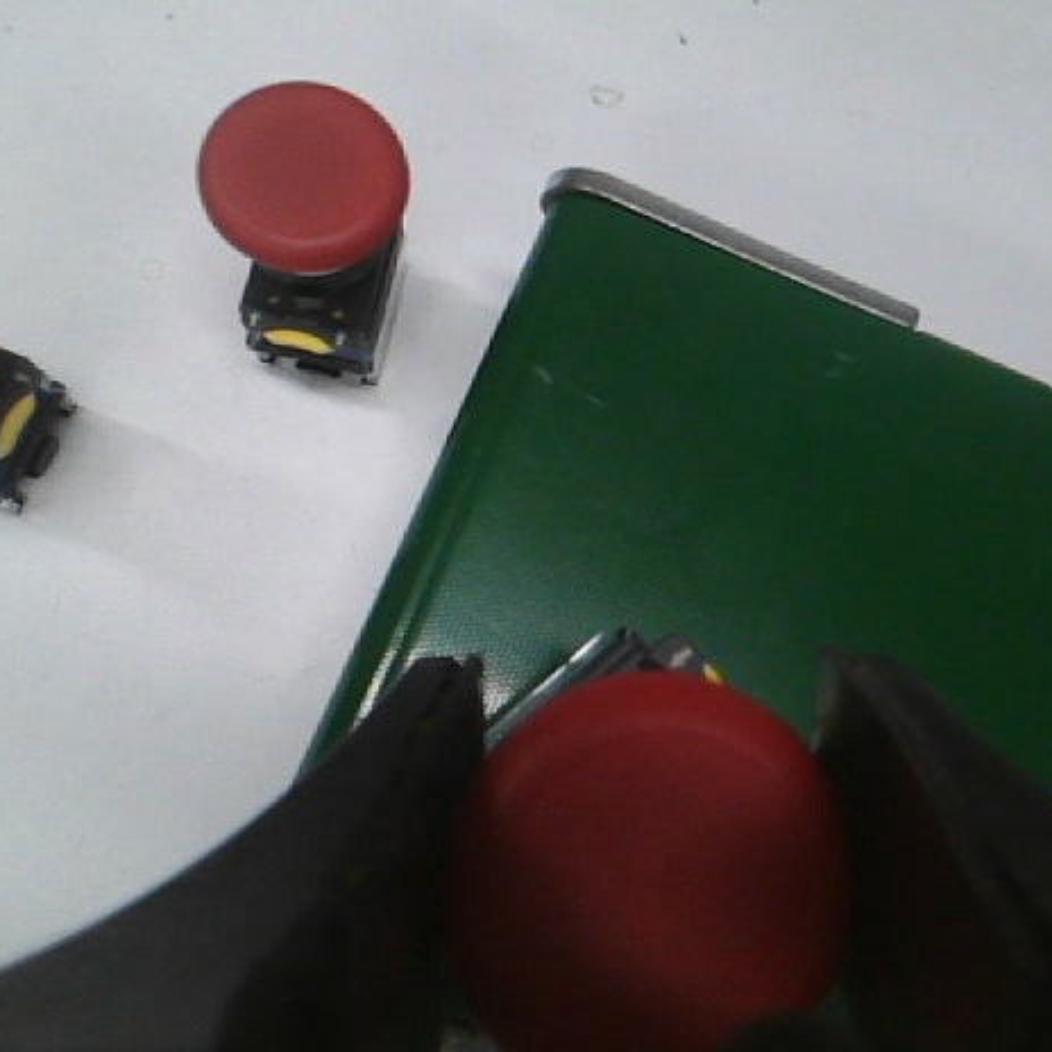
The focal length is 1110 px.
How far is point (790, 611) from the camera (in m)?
0.212
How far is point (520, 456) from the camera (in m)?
0.210
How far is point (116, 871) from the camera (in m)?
0.244
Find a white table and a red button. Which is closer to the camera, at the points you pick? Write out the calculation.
White table: pixel (123, 640), depth: about 25.6 cm
Red button: pixel (656, 855), depth: about 10.1 cm
Depths: 10.1 < 25.6
Closer to the camera: red button
